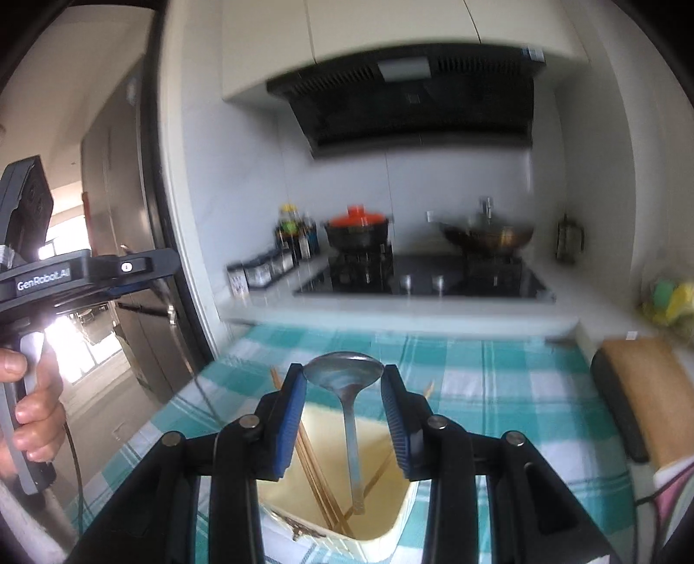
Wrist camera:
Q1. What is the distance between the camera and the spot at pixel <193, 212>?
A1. approximately 683 mm

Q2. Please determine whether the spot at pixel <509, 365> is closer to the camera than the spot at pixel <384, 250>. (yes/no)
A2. yes

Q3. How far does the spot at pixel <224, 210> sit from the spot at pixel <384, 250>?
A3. approximately 562 mm

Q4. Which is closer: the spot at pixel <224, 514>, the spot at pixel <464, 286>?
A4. the spot at pixel <224, 514>

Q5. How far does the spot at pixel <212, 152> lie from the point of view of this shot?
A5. approximately 716 mm

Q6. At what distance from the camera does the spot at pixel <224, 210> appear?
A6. approximately 815 mm

